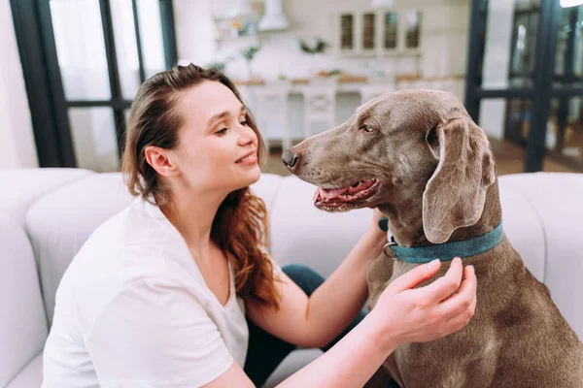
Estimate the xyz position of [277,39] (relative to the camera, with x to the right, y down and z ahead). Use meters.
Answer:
(-0.22, -2.37, 7.22)

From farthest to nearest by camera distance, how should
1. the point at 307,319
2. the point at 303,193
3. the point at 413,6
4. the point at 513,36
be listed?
the point at 413,6, the point at 513,36, the point at 303,193, the point at 307,319

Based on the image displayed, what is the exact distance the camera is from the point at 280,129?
7047mm

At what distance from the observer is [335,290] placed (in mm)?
1354

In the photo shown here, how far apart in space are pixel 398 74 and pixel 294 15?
1818 mm

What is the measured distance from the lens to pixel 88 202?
164 cm

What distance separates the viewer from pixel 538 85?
127 inches

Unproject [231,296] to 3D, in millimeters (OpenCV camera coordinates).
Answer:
(-166, 285, 1316)

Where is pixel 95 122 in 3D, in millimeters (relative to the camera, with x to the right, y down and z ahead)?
(-1788, -652, 4320)

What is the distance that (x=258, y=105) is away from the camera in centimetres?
604

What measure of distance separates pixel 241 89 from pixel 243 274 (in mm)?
4832

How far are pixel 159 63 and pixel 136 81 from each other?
0.86 metres

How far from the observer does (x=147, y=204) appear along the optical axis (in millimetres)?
1161

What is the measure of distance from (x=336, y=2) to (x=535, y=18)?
13.7 feet

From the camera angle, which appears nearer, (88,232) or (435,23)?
(88,232)

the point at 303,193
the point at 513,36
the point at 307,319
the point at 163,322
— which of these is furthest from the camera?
the point at 513,36

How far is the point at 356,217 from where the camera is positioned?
1.61m

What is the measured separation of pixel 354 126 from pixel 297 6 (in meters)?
6.66

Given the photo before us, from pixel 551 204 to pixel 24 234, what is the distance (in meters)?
1.74

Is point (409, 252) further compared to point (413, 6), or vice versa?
point (413, 6)

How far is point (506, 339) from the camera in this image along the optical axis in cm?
101

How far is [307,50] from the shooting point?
684cm
